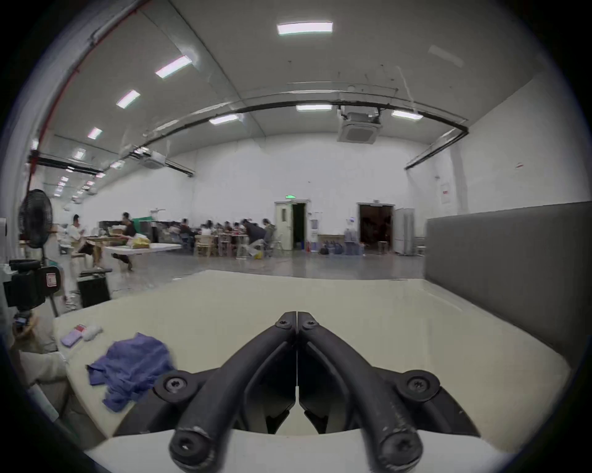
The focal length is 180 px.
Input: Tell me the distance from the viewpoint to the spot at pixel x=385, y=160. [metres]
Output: 6.671 m.
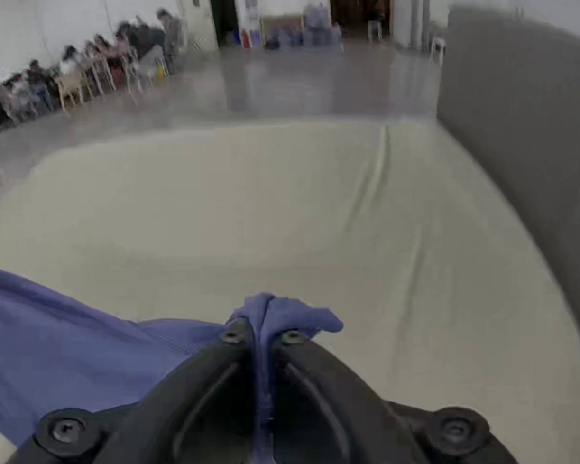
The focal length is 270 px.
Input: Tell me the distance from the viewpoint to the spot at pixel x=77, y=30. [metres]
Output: 4.151 m.
